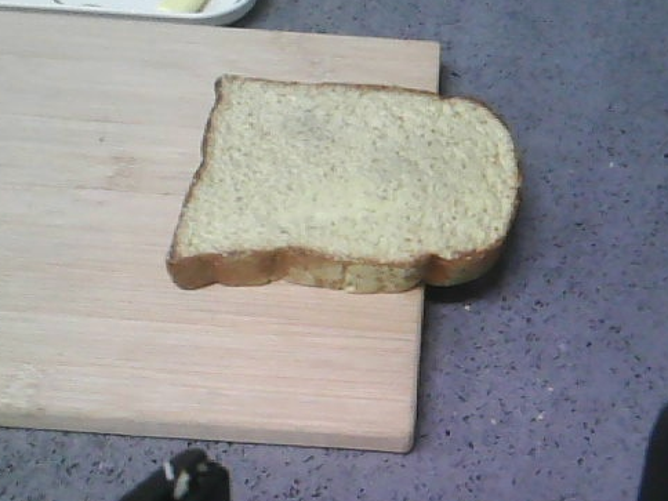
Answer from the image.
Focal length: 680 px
Question: From the viewpoint of someone looking out from the camera, is the wooden cutting board at (91, 239) on their right or left?
A: left
B: right
Answer: A

Question: If one arm comes in from the left edge of the photo and another from the right, which arm is farther from the wooden cutting board at (91, 239), right or left?
A: left
B: right
Answer: B

